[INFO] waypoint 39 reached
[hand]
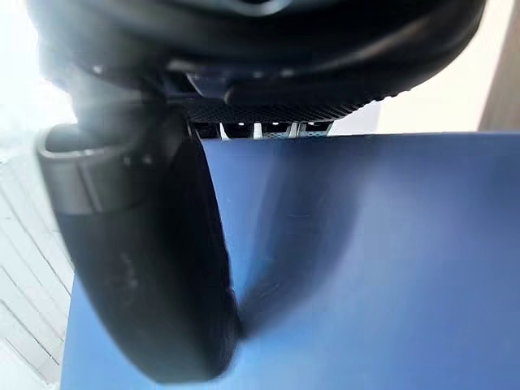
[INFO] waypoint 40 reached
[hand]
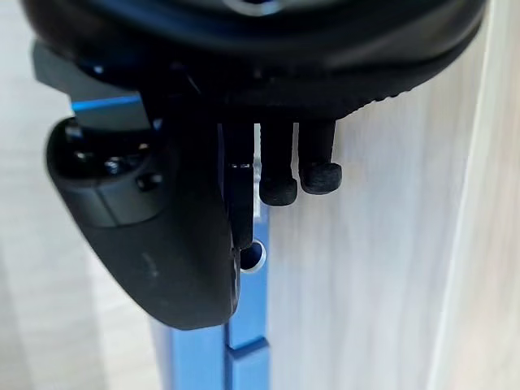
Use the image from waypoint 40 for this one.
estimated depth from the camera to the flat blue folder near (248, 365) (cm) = 17.8
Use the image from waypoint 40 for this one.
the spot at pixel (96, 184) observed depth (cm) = 4.8
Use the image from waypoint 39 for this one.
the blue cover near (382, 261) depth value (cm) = 8.0
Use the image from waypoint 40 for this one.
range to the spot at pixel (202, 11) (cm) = 4.3
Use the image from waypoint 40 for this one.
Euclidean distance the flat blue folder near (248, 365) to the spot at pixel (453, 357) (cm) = 12.8
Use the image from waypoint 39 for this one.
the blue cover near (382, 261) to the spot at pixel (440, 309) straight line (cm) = 2.2
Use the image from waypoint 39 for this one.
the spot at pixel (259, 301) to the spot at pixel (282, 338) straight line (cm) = 1.5
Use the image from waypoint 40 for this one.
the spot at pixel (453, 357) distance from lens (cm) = 13.2
